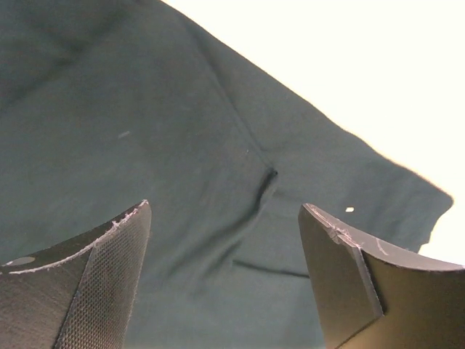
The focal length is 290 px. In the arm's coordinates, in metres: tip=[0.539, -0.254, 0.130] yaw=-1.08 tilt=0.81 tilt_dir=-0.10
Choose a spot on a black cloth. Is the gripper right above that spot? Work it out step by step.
Black cloth: pixel (128, 107)
Spot straight below the gripper: (164, 173)
Gap right in the image ≈ -0.025 m
Gap up in the image ≈ 0.053 m
Image right, in the arm's axes = (cos(yaw), sin(yaw)) = (cos(-1.08), sin(-1.08)) = (0.471, -0.882)
Image up, in the arm's axes = (-sin(yaw), cos(yaw)) = (0.882, 0.471)
Move = gap right × image right + gap up × image up = -0.025 × (0.471, -0.882) + 0.053 × (0.882, 0.471) = (0.035, 0.047) m
New position = tip + move = (0.539, -0.254) + (0.035, 0.047) = (0.574, -0.207) m
Distance to move = √(0.035² + 0.047²) = 0.059 m
Lined up (within 0.02 m)? 0.059 ≥ 0.02, so no
